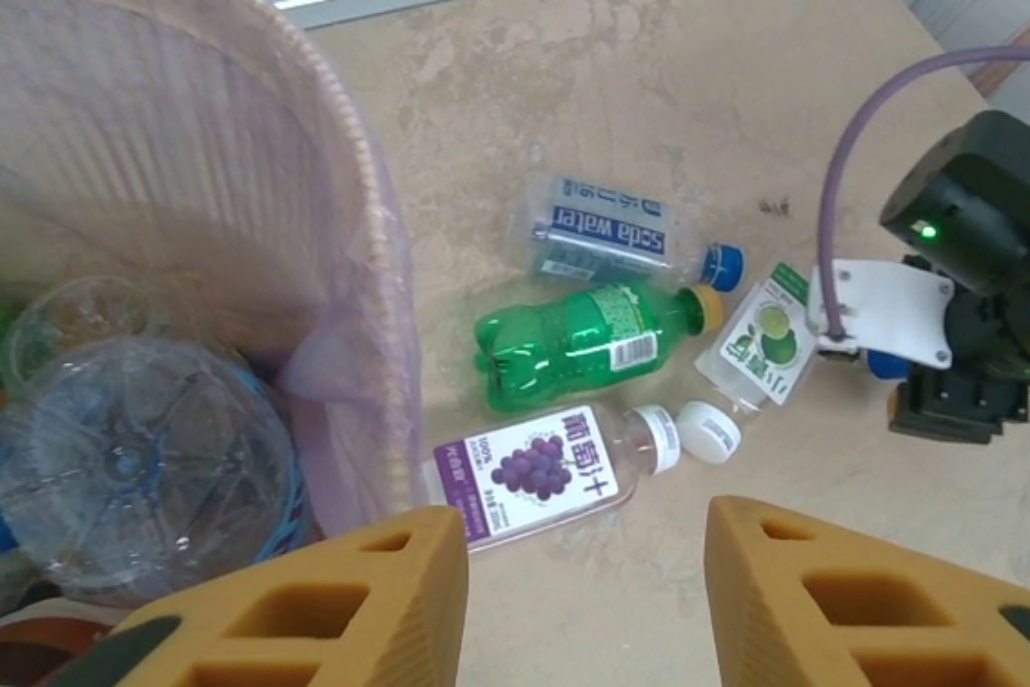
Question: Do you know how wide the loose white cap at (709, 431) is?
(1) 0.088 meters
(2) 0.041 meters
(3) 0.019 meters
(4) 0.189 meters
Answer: 2

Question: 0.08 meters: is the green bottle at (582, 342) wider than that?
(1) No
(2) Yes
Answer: 1

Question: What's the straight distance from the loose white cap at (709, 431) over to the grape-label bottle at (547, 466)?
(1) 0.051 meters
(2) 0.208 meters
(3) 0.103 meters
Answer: 3

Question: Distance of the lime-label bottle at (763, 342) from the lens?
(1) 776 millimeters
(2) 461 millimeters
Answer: 2

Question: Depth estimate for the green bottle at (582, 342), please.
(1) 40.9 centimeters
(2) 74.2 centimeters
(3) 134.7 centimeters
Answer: 1

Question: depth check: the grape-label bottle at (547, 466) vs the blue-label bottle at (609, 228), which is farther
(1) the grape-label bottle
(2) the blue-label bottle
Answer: 2

